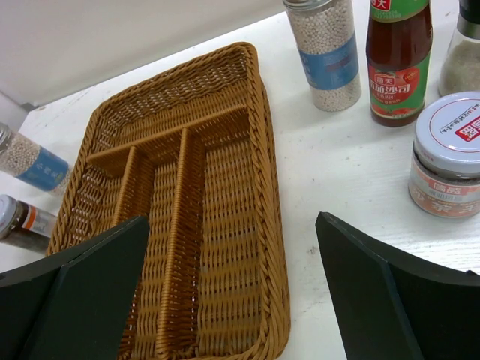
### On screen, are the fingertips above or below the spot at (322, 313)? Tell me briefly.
The fingertips appear above the spot at (322, 313) in the picture.

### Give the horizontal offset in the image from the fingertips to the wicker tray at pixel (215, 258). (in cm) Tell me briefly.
2.3 cm left.

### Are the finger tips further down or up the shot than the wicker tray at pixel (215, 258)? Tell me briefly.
The finger tips are further up in the shot.

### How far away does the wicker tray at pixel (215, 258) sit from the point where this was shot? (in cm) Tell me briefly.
It's roughly 32.0 cm from the lens.

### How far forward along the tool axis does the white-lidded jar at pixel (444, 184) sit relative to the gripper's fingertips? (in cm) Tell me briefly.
Still 5.3 cm.

